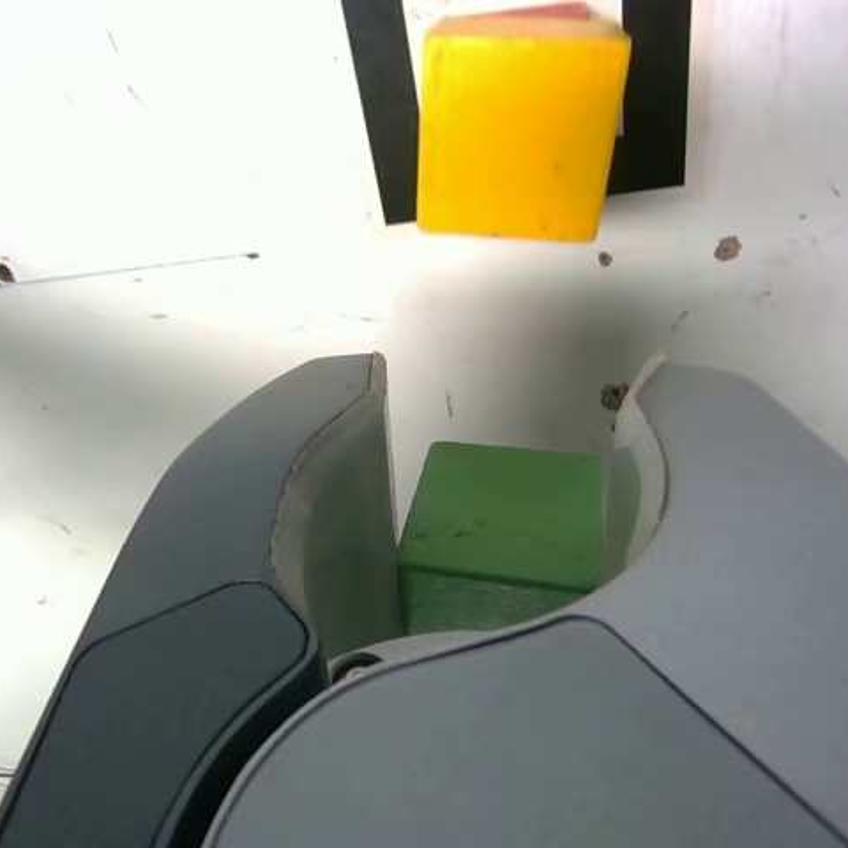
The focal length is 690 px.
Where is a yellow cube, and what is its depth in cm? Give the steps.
Location: (523, 87)
Edges: (422, 113), (616, 125)
Apparent size = √((616 − 422)² + (125 − 113)²) = 194 px
True size ≈ 3.8 cm
Depth = focal length × true size ÷ apparent size = 690 × 3.8 ÷ 194 = 13.5 cm
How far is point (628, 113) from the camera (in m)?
0.207
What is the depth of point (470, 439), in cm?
28.8
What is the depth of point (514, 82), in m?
0.131
